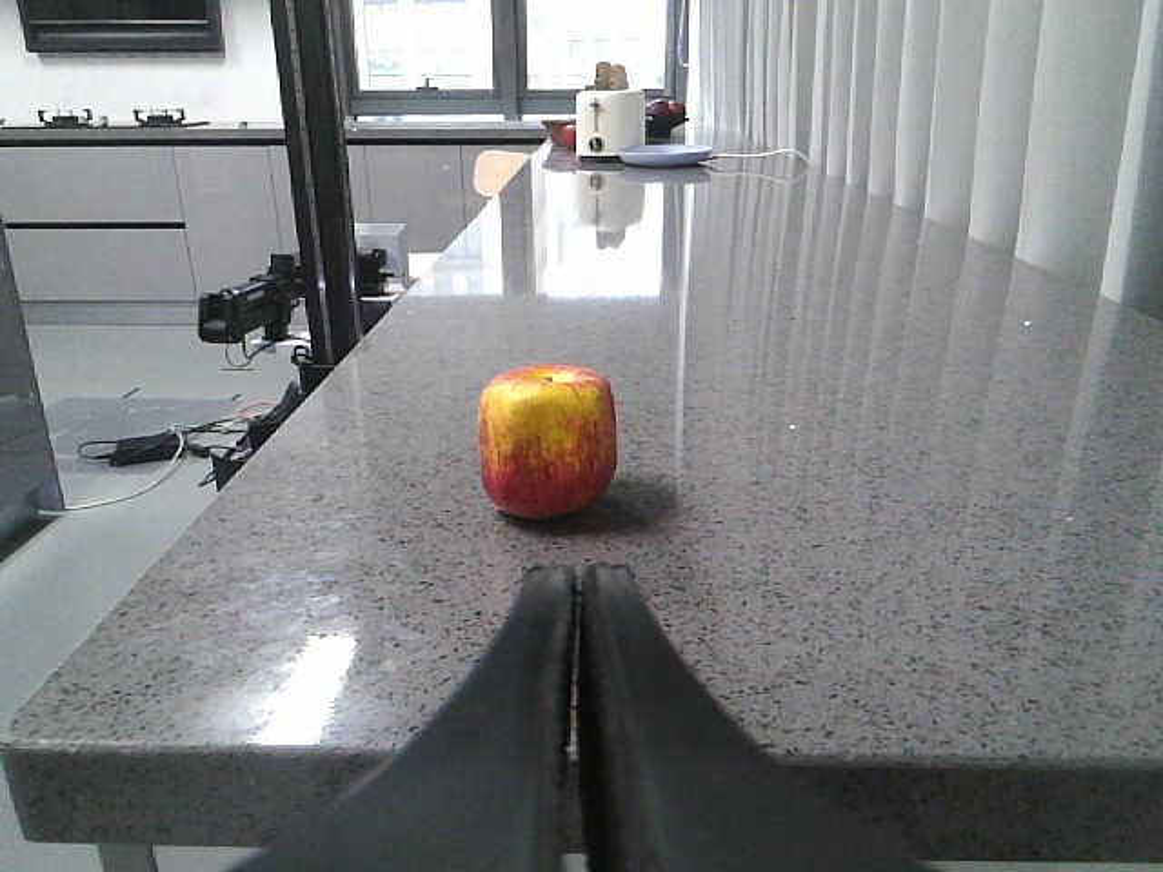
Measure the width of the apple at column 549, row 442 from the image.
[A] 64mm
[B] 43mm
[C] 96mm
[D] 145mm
A
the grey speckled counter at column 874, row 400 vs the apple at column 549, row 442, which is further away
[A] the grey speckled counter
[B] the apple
A
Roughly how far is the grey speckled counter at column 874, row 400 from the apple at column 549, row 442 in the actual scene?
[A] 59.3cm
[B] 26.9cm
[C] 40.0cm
B
